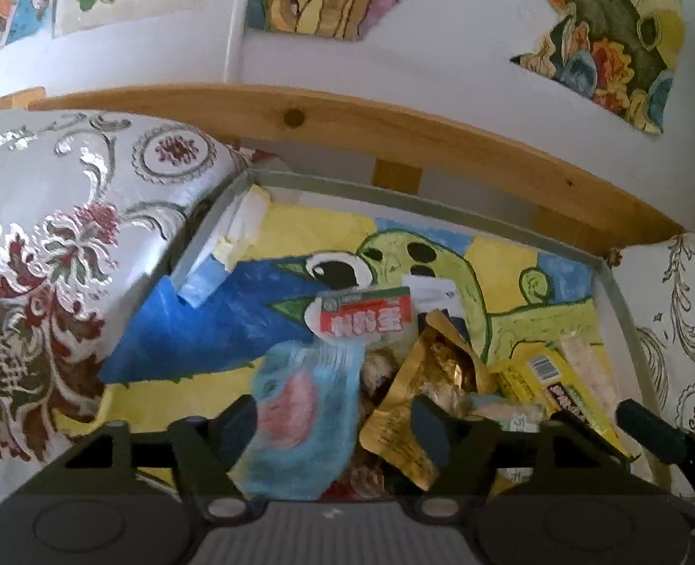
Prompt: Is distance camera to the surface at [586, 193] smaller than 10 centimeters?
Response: no

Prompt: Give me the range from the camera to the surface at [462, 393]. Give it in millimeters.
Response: 176 millimeters or so.

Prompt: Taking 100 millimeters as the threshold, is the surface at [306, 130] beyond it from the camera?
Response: yes

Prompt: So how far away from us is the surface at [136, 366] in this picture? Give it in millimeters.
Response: Depth: 165 millimeters.

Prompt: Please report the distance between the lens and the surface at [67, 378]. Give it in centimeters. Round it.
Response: Close to 16 centimeters.

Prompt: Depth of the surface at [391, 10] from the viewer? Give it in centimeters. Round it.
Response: 30 centimeters.

